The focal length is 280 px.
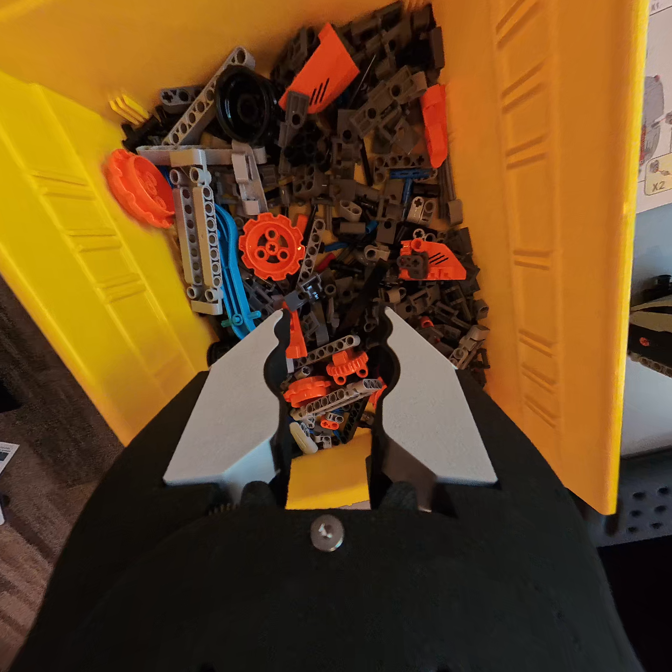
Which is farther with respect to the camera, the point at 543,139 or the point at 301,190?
the point at 301,190

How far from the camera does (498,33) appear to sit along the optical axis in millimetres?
116

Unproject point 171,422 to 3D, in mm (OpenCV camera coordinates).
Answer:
(-44, 23, 75)

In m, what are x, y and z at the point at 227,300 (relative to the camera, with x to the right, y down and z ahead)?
(-0.068, -0.022, 0.177)

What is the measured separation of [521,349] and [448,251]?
2.88 inches

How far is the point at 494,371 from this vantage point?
0.20m

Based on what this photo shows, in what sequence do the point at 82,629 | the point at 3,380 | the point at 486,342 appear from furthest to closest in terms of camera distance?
the point at 3,380 > the point at 486,342 > the point at 82,629

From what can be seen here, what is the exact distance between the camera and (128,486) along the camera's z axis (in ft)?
0.20

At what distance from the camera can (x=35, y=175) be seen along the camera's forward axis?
0.11m

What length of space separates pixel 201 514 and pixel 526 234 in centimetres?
16.6

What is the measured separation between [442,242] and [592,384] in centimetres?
11.2

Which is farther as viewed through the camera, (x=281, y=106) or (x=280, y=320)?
(x=281, y=106)

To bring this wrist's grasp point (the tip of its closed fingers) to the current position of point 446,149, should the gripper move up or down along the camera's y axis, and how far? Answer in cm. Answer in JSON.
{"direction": "up", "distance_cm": 9.6}

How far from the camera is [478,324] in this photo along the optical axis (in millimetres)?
204

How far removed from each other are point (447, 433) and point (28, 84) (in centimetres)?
21.0

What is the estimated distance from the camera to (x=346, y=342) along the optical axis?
18.1 centimetres

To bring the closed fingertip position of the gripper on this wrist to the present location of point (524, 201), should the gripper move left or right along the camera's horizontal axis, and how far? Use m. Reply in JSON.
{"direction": "right", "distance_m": 0.088}

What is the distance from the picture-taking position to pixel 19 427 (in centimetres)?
108.4

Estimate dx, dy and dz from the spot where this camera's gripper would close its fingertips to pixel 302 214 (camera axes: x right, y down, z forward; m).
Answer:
(-0.021, -0.064, 0.029)

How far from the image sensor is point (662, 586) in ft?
0.99

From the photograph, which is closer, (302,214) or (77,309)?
(77,309)

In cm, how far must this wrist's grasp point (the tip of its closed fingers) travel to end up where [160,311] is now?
9.7

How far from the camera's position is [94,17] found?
0.338 feet

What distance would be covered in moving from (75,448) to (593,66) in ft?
5.31

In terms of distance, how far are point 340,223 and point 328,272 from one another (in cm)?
3.2

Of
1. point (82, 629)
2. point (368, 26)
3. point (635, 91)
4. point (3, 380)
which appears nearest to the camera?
point (82, 629)

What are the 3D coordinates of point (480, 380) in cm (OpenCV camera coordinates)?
(11.0, 3.4, 21.4)
